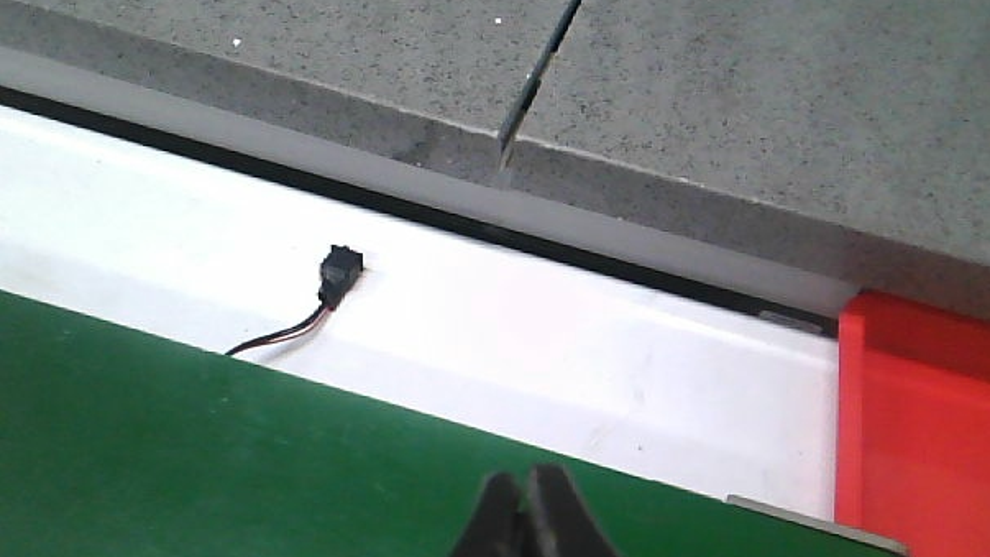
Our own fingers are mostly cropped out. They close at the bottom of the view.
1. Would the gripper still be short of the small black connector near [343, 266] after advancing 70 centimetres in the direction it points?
No
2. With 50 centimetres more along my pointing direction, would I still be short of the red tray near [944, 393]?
No
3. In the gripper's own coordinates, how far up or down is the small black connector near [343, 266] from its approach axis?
Down: 7.4 centimetres
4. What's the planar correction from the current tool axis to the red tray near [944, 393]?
Right: 24.8 centimetres and down: 14.3 centimetres
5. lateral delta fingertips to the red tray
Right: 24.8 centimetres
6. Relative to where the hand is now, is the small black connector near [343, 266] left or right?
Left
